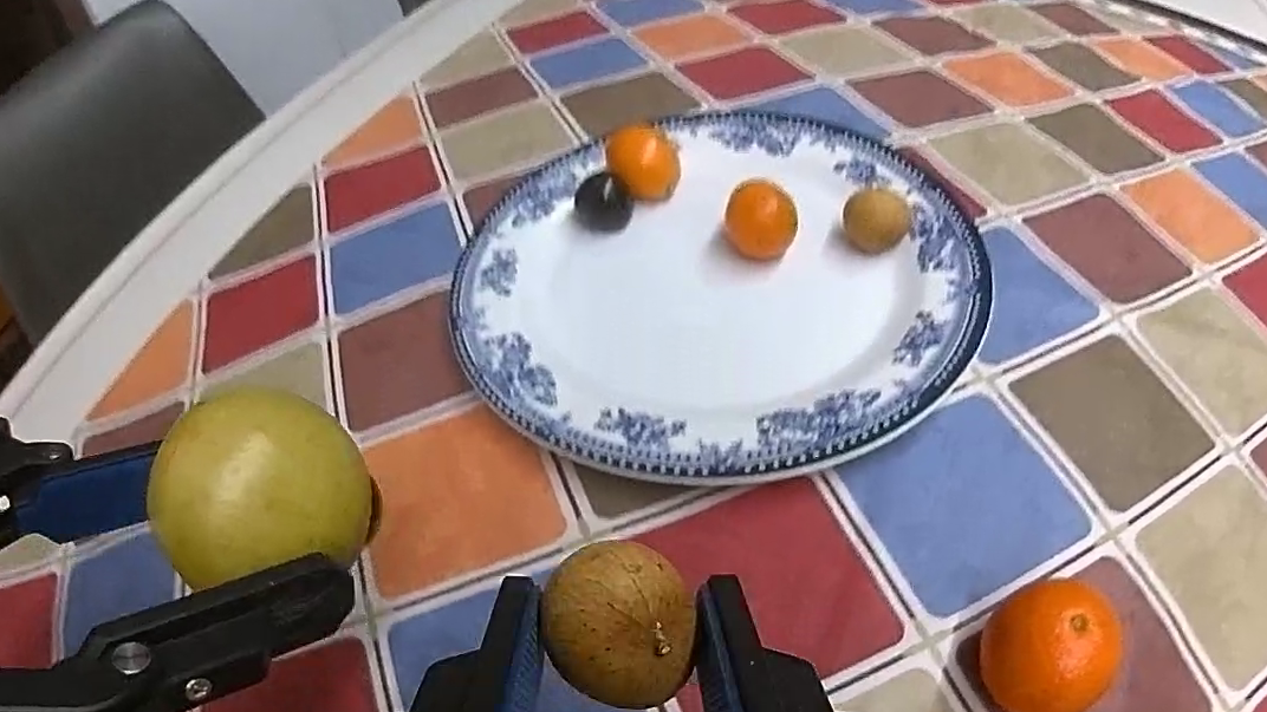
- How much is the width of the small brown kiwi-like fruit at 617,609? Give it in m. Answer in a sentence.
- To grasp the small brown kiwi-like fruit at 617,609, the gripper must open about 0.024 metres.
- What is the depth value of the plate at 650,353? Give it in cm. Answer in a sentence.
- Looking through the camera, the plate at 650,353 is about 27.1 centimetres away.
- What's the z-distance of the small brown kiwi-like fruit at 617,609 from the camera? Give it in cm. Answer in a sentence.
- The small brown kiwi-like fruit at 617,609 is at a depth of 10.7 centimetres.
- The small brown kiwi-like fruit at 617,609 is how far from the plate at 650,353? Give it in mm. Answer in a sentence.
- distance from the plate at 650,353 to the small brown kiwi-like fruit at 617,609 is roughly 172 millimetres
